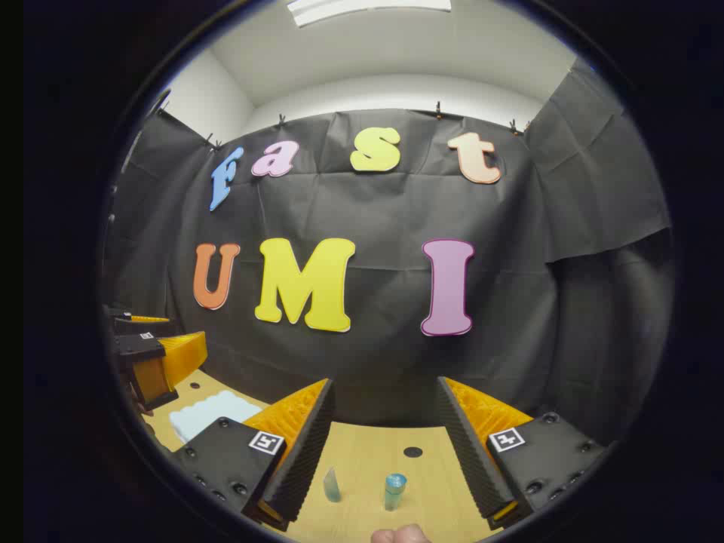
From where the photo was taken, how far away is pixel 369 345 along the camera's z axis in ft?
2.35

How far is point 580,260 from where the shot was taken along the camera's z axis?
63.5 centimetres

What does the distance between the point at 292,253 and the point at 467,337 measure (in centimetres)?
65.1

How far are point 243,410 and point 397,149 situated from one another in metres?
1.23

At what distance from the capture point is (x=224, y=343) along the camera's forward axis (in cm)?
86.2

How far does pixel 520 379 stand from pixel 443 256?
55.6cm

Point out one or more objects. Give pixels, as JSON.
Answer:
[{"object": "short blue-capped bottle", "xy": [395, 490]}, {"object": "small tube", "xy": [331, 484]}]

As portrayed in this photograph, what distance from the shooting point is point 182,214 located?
104.1 centimetres

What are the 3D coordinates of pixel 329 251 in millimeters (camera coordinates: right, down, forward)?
(-103, -75, 793)

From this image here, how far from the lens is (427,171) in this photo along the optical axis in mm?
803

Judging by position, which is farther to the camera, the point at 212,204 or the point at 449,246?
the point at 212,204

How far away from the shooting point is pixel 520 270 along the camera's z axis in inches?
28.27

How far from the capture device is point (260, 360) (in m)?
0.80

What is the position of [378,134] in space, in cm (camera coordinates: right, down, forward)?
(5.5, -62.3, 85.2)

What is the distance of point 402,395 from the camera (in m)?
0.69

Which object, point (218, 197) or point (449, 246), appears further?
point (218, 197)

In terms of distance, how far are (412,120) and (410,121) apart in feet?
0.05
